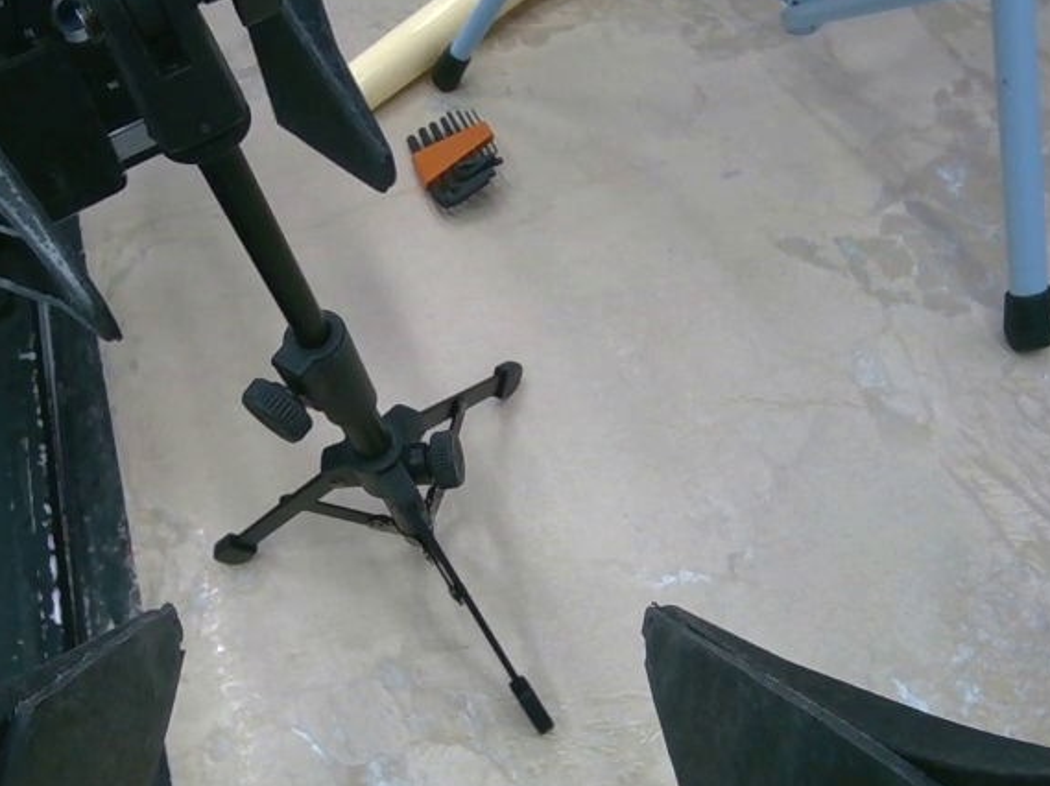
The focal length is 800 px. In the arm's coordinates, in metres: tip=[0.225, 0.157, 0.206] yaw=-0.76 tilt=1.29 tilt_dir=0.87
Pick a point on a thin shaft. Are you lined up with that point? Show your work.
Thin shaft: pixel (227, 172)
Where the gripper would land if lowered straight down: (514, 784)
Offset right in the picture ≈ -0.036 m
Offset up in the picture ≈ 0.099 m
Picture right, in the arm's axes = (cos(yaw), sin(yaw)) = (cos(-0.76), sin(-0.76)) = (0.725, -0.689)
Picture up, in the arm's axes = (-sin(yaw), cos(yaw)) = (0.689, 0.725)
Move = offset right × picture right + offset up × picture up = -0.036 × (0.725, -0.689) + 0.099 × (0.689, 0.725) = (0.042, 0.097) m
Target = tip + move = (0.225, 0.157) + (0.042, 0.097) = (0.267, 0.254) m
Distance to move = √(0.042² + 0.097²) = 0.106 m
Lined up (within 0.02 m)? 0.106 ≥ 0.02, so no
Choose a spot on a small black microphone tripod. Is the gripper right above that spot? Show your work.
Small black microphone tripod: pixel (141, 15)
Where the gripper would land if lowered straight down: (514, 784)
Offset right in the picture ≈ -0.040 m
Offset up in the picture ≈ 0.103 m
Picture right, in the arm's axes = (cos(yaw), sin(yaw)) = (cos(-0.76), sin(-0.76)) = (0.725, -0.689)
Picture up, in the arm's axes = (-sin(yaw), cos(yaw)) = (0.689, 0.725)
Move = offset right × picture right + offset up × picture up = -0.040 × (0.725, -0.689) + 0.103 × (0.689, 0.725) = (0.042, 0.102) m
Target = tip + move = (0.225, 0.157) + (0.042, 0.102) = (0.267, 0.259) m
Distance to move = √(0.042² + 0.102²) = 0.110 m
Lined up (within 0.02 m)? 0.110 ≥ 0.02, so no
